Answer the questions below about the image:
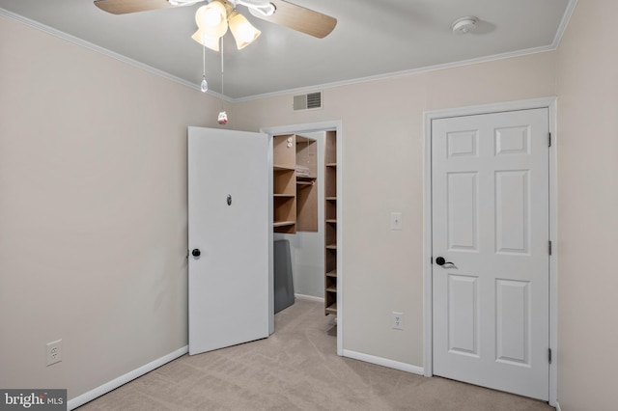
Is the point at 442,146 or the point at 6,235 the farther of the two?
the point at 442,146

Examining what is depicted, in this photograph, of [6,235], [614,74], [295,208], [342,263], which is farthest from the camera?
[295,208]

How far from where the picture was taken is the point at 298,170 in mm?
4480

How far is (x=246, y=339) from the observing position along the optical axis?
10.8ft

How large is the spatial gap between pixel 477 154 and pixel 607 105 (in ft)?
4.01

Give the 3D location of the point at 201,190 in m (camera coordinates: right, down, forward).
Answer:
(-0.95, -0.13, 3.05)

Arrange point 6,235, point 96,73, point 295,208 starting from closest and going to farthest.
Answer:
1. point 6,235
2. point 96,73
3. point 295,208

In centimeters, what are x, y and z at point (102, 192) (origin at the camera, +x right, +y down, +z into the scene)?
(-144, -9, 242)

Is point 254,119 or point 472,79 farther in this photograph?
point 254,119

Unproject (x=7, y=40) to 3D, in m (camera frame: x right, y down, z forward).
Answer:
(-1.68, -0.92, 1.93)

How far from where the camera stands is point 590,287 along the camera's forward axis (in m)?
1.56

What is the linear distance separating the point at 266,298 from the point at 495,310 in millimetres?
1996

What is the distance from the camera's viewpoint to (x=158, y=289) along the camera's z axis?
285cm

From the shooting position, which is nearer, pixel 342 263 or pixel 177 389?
pixel 177 389

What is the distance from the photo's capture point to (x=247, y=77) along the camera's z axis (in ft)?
9.66

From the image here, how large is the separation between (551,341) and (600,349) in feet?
3.50

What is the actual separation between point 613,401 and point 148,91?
3.24m

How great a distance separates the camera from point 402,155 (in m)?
2.79

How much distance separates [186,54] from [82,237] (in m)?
1.45

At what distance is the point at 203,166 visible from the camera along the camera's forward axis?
3061 millimetres

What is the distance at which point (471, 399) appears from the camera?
238 centimetres

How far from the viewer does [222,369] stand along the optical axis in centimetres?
279

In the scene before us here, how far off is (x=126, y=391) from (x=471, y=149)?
10.0ft
